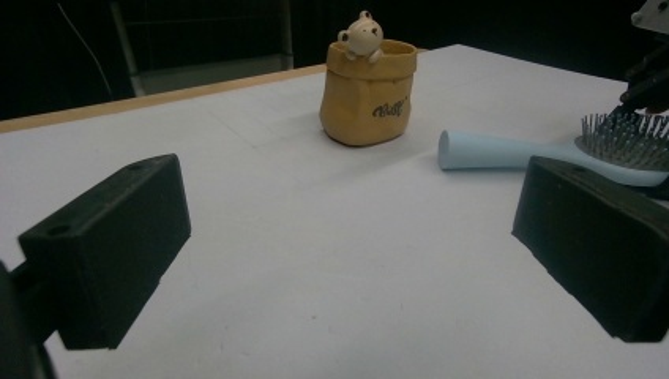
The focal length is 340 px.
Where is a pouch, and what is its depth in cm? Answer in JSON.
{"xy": [366, 98], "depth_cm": 27.9}
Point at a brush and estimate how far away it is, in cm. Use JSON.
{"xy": [505, 149], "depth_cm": 27.1}
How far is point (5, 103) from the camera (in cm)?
125.5
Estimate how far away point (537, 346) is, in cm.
15.1
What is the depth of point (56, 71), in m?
1.232
